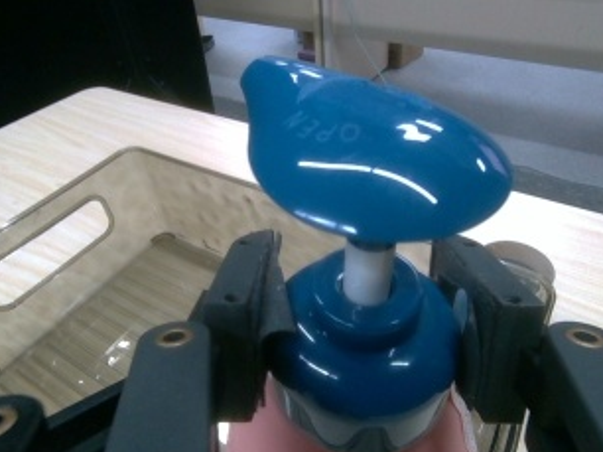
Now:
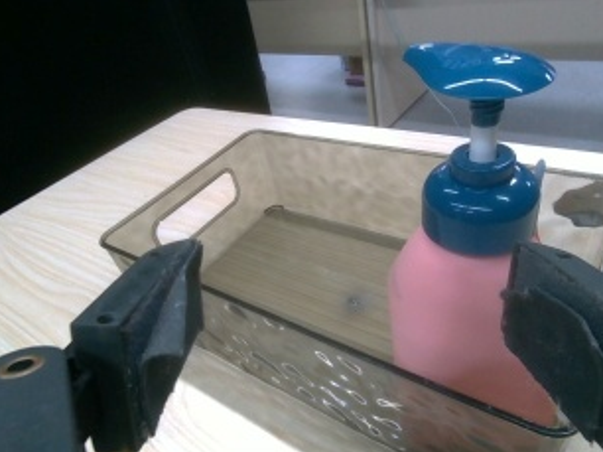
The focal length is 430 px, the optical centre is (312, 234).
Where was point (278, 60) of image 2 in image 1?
[229, 25]
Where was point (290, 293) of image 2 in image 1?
hidden
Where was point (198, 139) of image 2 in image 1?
[95, 130]
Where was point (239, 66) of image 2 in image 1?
[177, 31]
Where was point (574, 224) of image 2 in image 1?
hidden
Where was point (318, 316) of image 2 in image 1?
hidden
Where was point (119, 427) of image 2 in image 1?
on the gripper
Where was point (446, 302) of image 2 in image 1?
out of view
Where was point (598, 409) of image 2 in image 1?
on the gripper
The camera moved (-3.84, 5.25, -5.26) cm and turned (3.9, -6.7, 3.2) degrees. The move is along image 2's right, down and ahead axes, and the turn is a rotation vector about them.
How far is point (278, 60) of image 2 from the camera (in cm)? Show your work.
In image 1: (229, 25)
Lens distortion: small
Corrected for the turn = (229, 25) rotated by (-3.9, 6.7, -3.2) degrees = (272, 66)
Shift in x = 272 − 278 = -6 px, too small to triangulate
Depth by eye ≈ 287.7 cm
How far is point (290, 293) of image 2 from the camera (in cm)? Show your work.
In image 1: hidden, so can't triangulate
Depth by eye ≈ 30.5 cm
